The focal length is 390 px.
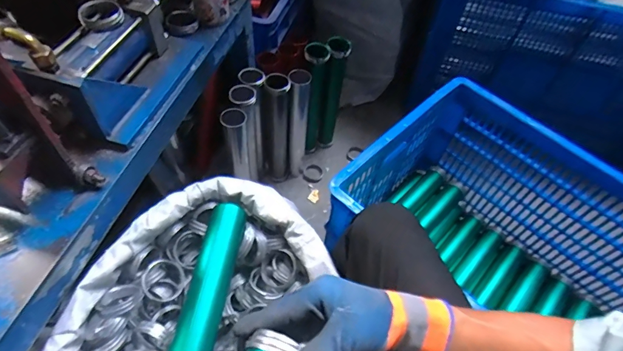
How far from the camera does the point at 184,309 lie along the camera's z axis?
0.499m

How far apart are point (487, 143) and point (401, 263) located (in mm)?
529

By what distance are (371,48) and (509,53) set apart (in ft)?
1.281

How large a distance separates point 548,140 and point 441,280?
49.0cm

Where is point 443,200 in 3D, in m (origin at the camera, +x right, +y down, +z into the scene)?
(0.344, 0.066, 1.008)

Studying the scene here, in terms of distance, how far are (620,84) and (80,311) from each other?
1.289 metres

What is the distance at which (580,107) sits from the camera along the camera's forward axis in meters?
1.131

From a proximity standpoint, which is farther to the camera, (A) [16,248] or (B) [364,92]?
(B) [364,92]

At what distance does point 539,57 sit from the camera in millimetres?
1030

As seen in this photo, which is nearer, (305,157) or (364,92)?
(305,157)

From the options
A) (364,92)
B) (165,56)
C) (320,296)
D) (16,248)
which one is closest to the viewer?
(320,296)

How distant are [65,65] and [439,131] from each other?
79.5 centimetres

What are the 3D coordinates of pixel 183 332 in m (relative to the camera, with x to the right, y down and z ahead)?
(-0.161, 0.197, 0.487)

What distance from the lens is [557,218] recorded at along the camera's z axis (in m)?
0.872

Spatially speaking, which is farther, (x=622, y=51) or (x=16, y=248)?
(x=622, y=51)

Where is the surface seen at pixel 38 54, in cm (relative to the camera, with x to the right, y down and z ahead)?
(-32.3, -14.4, 45.8)

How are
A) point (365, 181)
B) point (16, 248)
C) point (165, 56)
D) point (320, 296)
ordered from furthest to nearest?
point (365, 181) → point (165, 56) → point (16, 248) → point (320, 296)

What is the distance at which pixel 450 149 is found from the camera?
3.242ft

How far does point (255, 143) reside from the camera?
97.4 cm

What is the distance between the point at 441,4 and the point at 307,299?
36.60 inches

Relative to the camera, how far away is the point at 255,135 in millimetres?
962

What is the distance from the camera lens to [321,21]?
117.6cm

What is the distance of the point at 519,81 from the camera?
43.97 inches
